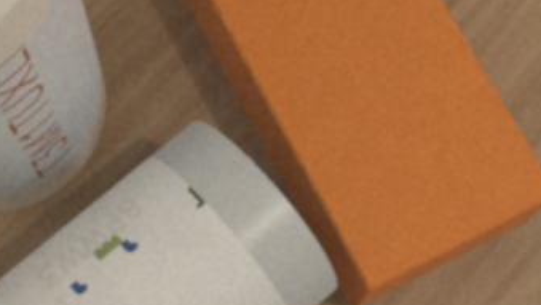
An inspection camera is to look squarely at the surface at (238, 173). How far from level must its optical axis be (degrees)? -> 79
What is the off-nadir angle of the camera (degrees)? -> 17
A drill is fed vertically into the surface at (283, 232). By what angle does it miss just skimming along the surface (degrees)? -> 66
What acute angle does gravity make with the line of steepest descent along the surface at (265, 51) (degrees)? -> 90
